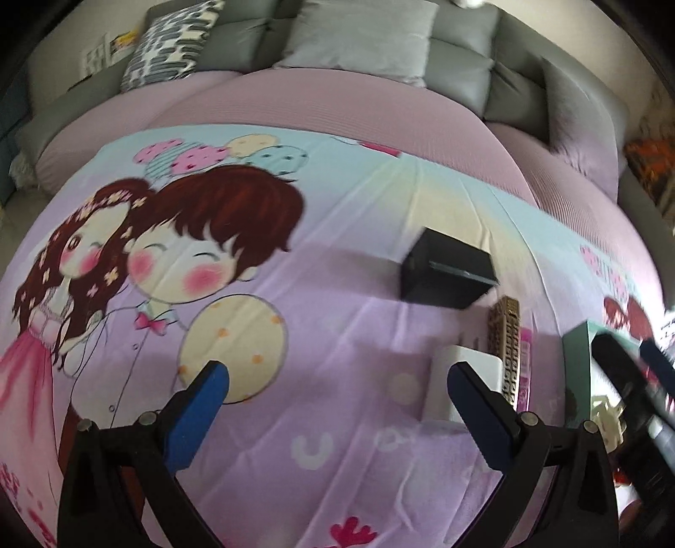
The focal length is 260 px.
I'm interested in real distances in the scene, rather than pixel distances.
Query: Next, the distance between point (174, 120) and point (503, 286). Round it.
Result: 54 cm
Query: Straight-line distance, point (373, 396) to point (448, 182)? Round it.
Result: 23 cm
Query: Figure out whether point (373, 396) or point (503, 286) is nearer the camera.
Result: Point (373, 396)
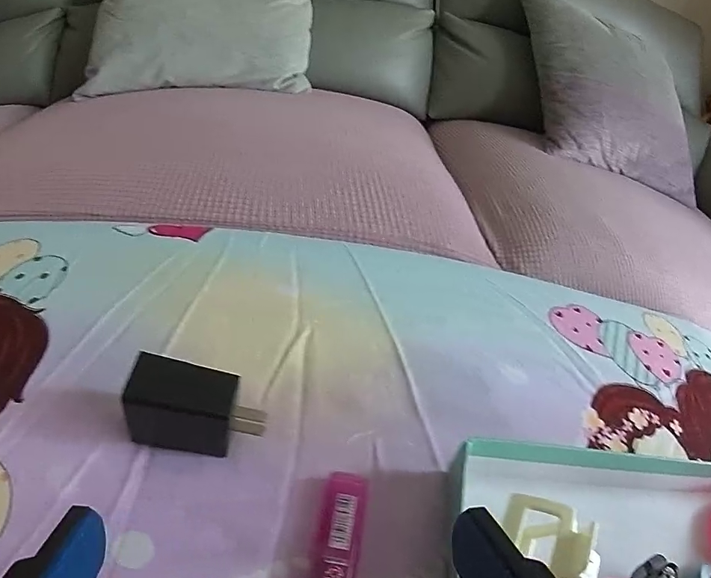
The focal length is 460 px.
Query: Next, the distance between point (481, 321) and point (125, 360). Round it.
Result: 24 cm
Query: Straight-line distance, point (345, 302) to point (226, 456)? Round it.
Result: 14 cm
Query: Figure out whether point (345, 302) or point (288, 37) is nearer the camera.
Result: Point (345, 302)
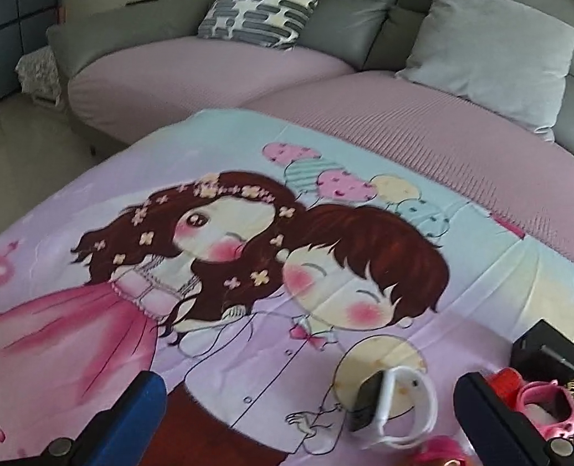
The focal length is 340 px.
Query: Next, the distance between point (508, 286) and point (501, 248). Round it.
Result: 6 cm
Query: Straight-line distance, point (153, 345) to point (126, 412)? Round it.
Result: 14 cm
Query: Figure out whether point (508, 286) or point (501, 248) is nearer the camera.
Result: Point (508, 286)
